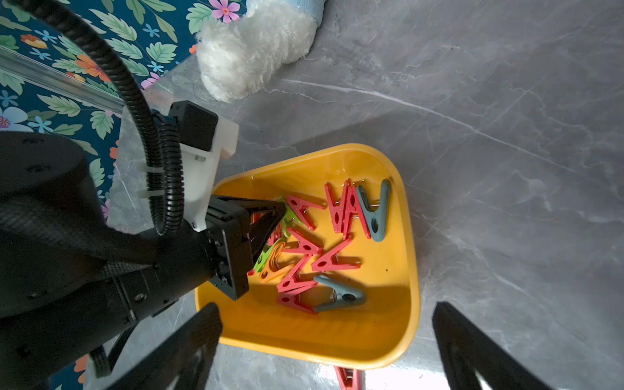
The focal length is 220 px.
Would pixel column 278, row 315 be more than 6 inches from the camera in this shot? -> Yes.
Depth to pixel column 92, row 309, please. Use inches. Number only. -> 4.4
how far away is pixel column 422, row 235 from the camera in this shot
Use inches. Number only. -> 8.3
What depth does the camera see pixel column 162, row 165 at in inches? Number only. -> 5.0
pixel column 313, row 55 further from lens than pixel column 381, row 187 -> Yes.
